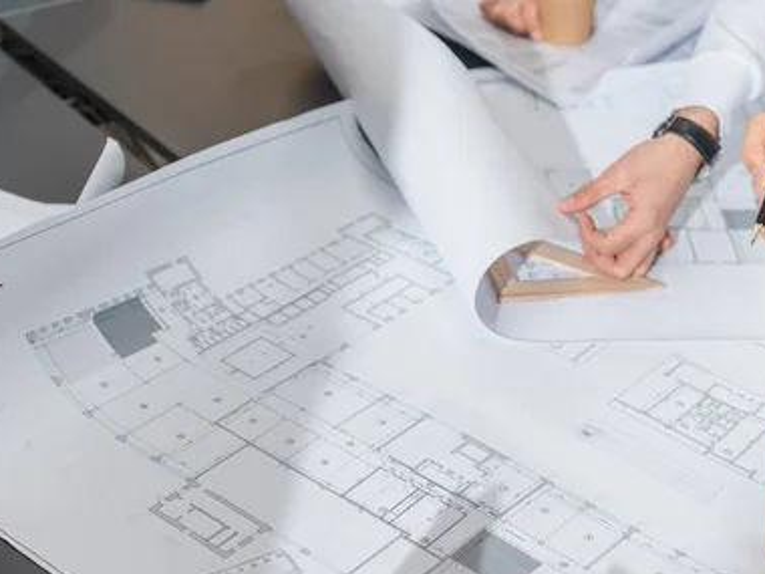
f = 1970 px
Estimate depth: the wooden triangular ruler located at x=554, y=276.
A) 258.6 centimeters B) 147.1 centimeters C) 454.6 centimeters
B
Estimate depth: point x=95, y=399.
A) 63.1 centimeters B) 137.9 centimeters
B
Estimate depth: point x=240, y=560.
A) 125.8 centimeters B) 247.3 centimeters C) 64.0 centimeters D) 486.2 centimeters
A
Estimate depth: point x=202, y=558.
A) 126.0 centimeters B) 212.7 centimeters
A
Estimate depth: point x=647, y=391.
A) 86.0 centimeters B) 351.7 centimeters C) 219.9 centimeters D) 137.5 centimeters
D
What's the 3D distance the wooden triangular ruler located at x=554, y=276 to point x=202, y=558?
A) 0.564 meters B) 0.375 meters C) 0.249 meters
B
